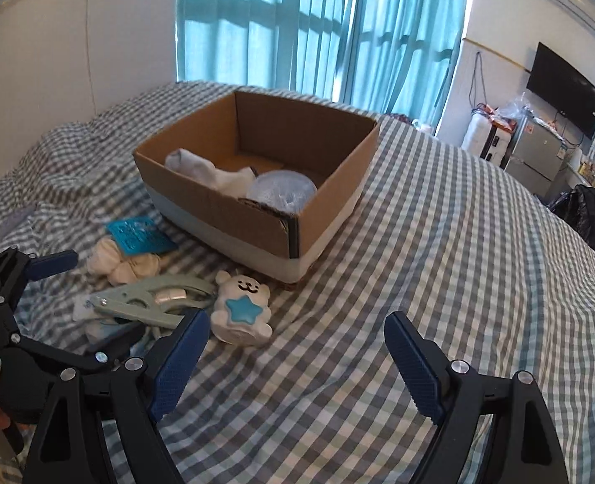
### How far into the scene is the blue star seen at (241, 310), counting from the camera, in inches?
7.6 in

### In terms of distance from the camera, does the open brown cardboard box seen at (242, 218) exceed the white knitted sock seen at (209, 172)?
No

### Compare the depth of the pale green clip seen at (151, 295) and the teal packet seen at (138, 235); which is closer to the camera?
The pale green clip

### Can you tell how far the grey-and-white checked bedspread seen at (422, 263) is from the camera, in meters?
0.249 m

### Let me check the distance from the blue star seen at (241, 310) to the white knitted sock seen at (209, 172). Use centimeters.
16.1 cm

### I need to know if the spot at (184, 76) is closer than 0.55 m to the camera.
No

